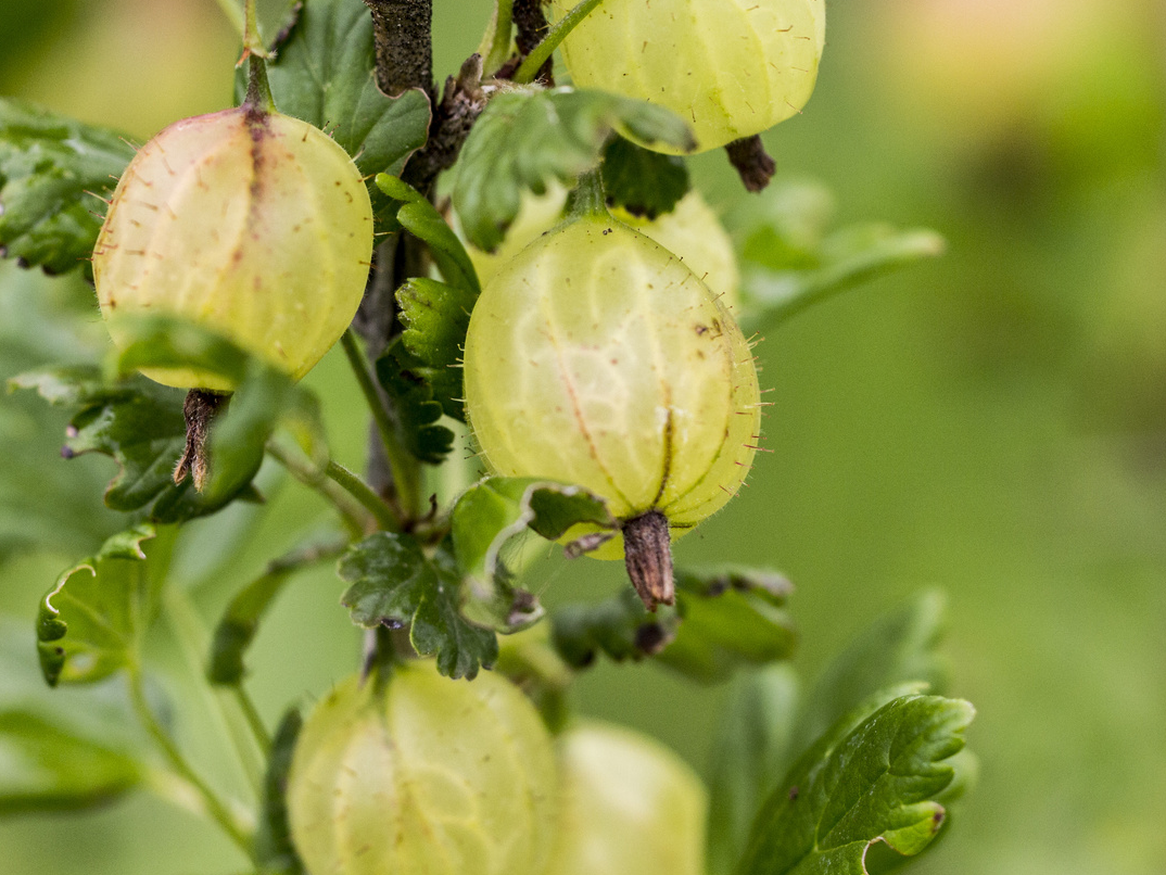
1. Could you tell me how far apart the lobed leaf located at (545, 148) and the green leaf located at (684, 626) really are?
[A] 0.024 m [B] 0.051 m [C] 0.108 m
[B]
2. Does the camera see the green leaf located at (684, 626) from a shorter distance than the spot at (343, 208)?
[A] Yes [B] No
[B]
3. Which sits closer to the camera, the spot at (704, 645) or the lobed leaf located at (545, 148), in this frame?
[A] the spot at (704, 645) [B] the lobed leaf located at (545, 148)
[B]
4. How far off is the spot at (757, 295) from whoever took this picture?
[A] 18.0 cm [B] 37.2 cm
[A]
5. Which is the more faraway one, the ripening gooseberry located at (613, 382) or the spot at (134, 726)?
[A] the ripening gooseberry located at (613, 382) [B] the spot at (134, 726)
[B]
